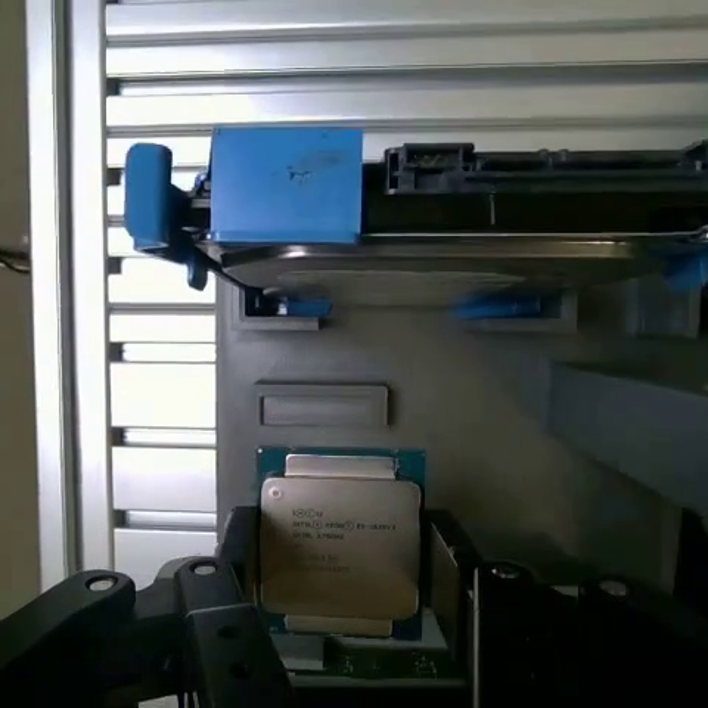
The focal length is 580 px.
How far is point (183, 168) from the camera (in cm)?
25.7
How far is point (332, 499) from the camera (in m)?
0.139
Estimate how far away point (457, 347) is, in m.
0.245
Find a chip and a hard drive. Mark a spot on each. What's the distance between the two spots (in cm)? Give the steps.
Chip: at (341, 549), depth ≈ 13.8 cm
Hard drive: at (472, 251), depth ≈ 10.3 cm
Gap across the image ≈ 6.7 cm
Depth gap = 13.8 - 10.3 = 3.5 cm
Straight-line distance = sqrt(gap across the image^2 + depth gap^2) = sqrt(6.7^2 + 3.5^2) = 7.6 cm
